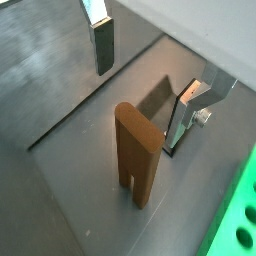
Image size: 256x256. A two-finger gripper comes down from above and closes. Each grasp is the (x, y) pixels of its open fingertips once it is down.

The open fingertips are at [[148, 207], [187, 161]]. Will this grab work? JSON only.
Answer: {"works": false, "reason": "misses"}

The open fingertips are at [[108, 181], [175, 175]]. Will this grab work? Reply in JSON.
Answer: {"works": false, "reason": "slips"}

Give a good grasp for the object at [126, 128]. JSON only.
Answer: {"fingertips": [[108, 122], [168, 168]]}

